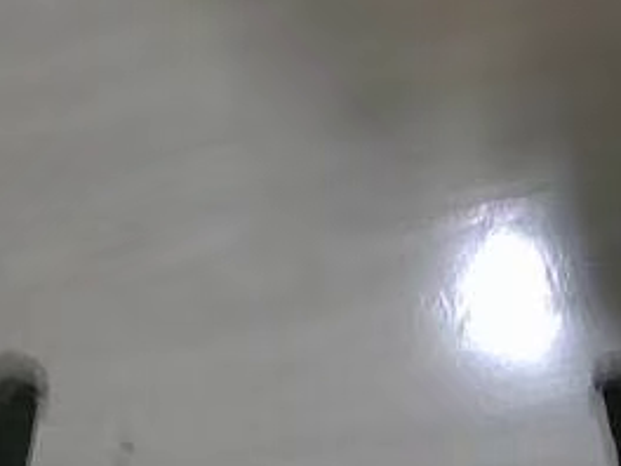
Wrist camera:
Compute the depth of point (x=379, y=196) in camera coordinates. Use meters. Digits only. 0.51
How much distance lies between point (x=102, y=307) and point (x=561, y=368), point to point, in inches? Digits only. 10
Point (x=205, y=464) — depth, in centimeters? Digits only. 55
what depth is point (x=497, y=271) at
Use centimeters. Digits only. 51
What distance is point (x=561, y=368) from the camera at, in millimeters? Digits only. 518
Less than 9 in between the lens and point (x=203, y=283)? nope
